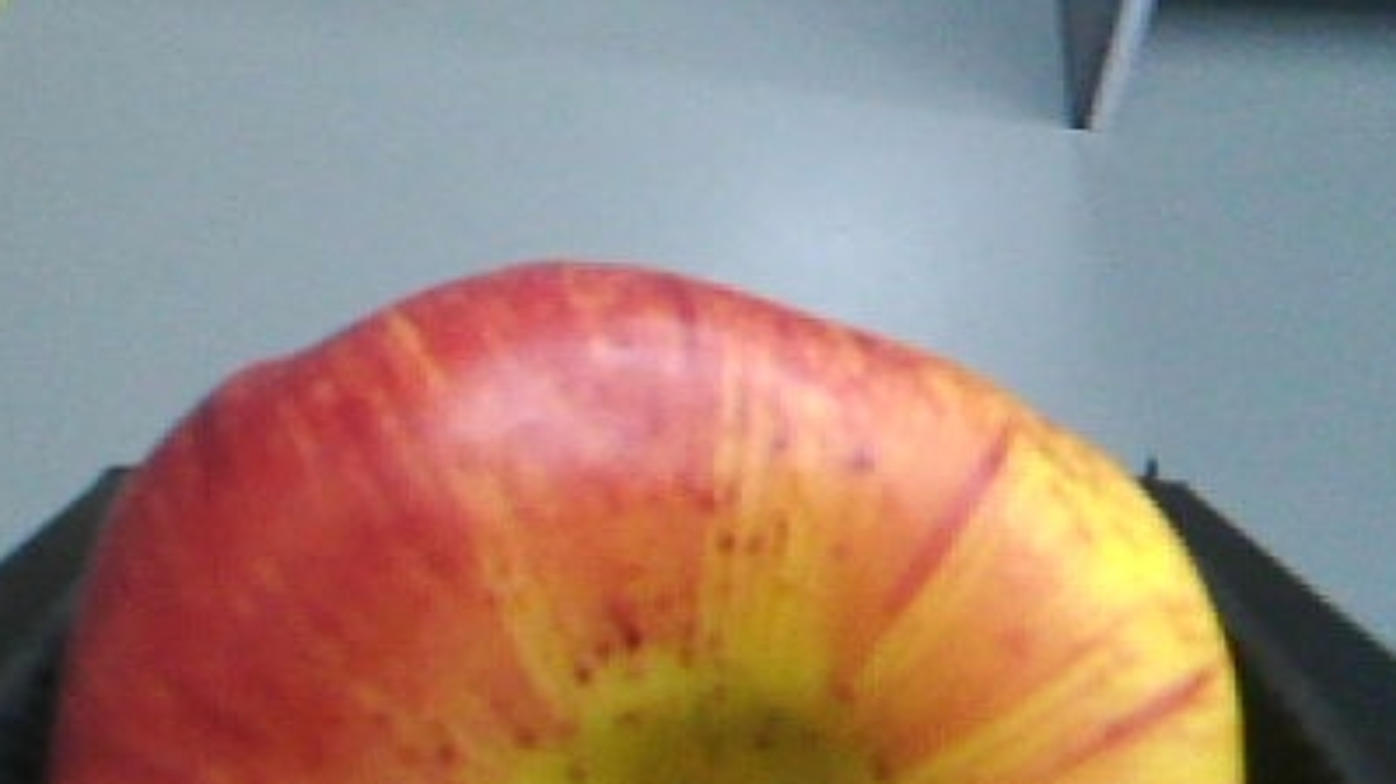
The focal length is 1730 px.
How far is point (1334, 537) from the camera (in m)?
1.229
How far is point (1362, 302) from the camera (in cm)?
135.2
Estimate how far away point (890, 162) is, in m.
1.445
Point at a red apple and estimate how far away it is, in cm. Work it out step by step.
Location: (600, 659)
Endpoints: (68, 663), (1226, 663)
Size in the image = 1226 - 68 = 1158 px
Physical size: about 6.3 cm
Depth = focal length * physical size / size in the image = 1730 * 6.3 / 1158 = 9.4 cm
